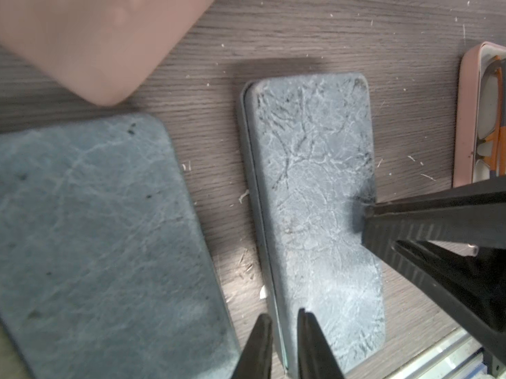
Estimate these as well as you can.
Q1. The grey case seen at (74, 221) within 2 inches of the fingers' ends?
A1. No.

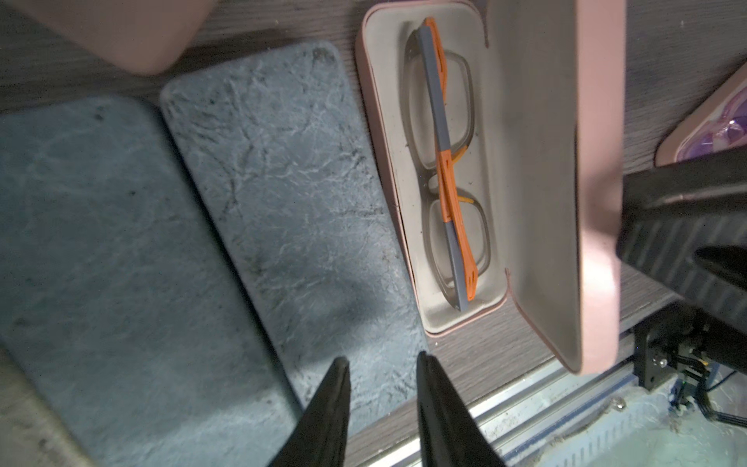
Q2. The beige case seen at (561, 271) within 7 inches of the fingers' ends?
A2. Yes.

